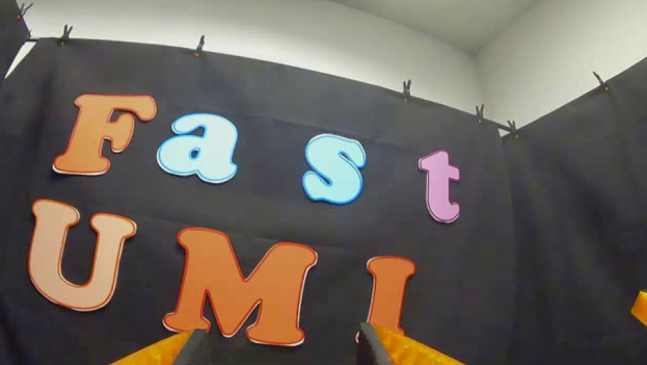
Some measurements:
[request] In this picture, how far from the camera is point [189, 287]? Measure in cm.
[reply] 62
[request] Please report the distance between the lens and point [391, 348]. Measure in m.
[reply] 0.12
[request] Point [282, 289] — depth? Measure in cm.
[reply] 69
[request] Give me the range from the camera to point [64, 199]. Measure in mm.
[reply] 585
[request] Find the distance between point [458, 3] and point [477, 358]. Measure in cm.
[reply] 231
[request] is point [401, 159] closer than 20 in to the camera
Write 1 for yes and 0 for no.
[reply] 0
